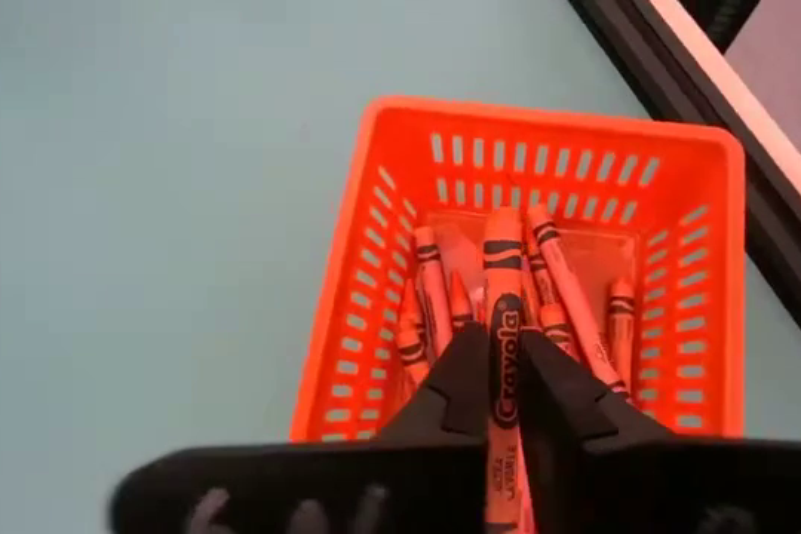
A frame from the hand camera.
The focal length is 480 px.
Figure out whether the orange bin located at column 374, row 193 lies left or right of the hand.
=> left
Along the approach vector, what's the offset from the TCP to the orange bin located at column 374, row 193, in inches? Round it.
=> approximately 2 in
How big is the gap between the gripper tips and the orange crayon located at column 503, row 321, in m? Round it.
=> approximately 0.01 m
